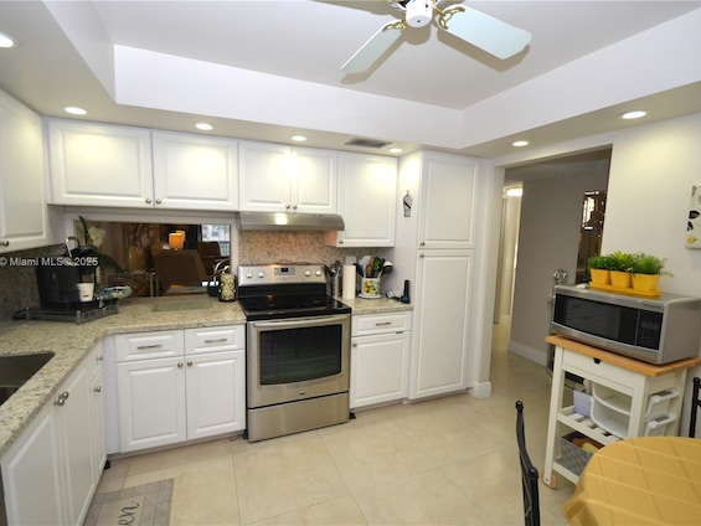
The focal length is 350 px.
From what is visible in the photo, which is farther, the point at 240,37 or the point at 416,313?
the point at 416,313

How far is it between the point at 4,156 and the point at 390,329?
8.41 feet

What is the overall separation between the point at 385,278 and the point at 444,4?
224 cm

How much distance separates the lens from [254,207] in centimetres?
255

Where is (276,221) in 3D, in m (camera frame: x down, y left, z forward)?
(-0.30, 0.55, 2.50)

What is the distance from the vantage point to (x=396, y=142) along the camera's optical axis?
2.54m

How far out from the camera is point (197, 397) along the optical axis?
223cm

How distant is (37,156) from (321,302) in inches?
80.0

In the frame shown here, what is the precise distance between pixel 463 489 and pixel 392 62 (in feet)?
8.19

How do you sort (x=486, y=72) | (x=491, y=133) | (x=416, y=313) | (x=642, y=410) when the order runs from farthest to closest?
(x=416, y=313) > (x=491, y=133) > (x=486, y=72) > (x=642, y=410)

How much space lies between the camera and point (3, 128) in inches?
62.0

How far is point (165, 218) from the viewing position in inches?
103

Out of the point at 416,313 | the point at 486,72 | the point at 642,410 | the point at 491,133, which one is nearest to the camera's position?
the point at 642,410

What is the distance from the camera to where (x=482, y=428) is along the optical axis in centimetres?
272

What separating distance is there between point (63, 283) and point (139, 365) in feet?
2.15

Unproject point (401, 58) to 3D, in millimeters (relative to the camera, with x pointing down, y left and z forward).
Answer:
(-1103, -271, 1880)

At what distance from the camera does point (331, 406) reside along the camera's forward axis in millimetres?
2621

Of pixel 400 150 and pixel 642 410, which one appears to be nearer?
pixel 642 410

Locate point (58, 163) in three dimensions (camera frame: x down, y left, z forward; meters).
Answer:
(-0.61, 1.78, 2.04)

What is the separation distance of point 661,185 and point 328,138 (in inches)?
77.9

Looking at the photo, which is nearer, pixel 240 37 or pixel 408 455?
pixel 240 37

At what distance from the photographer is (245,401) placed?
236 cm

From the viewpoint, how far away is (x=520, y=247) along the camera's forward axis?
14.2ft
